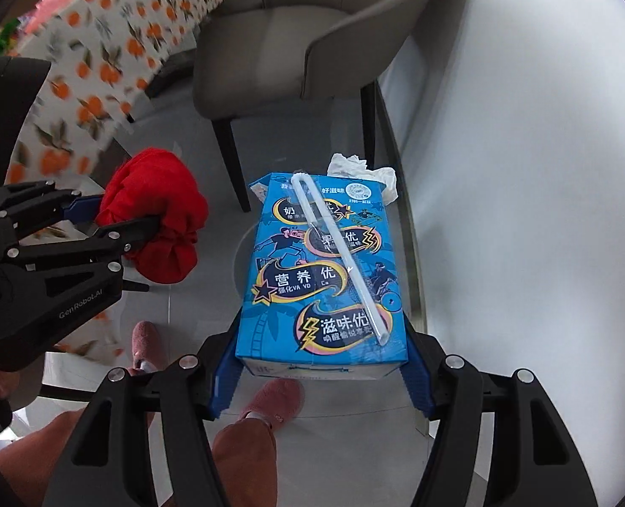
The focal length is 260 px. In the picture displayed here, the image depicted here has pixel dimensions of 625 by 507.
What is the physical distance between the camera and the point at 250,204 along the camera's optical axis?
2.642ft

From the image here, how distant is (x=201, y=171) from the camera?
84.7cm

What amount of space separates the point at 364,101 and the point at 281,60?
0.809ft

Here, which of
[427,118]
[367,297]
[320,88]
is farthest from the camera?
[427,118]

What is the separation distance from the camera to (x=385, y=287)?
0.328 feet

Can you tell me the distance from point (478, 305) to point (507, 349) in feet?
0.365

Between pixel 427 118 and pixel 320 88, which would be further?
pixel 427 118

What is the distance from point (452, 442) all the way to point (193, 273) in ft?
2.646

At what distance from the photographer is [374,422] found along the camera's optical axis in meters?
0.617

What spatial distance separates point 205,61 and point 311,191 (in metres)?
0.515

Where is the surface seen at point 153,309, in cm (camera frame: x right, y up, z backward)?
(-51.4, -18.2, -71.1)

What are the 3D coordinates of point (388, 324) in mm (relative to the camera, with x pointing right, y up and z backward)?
(28, -26, -90)

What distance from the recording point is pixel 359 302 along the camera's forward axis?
95 millimetres

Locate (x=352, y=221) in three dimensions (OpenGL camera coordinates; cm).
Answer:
(1.9, 1.5, -12.2)

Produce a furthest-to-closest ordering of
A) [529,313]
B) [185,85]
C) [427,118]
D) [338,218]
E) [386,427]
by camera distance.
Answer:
[185,85]
[386,427]
[427,118]
[529,313]
[338,218]

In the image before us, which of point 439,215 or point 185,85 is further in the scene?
point 185,85

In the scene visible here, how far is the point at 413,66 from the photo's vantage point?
0.539 meters

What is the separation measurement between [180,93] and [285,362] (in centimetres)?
140.2

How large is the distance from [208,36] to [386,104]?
0.669 m

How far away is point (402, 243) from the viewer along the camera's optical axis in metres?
0.758

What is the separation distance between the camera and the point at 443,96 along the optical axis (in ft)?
1.427

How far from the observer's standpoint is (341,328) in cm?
8.9

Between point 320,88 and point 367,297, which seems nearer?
point 367,297
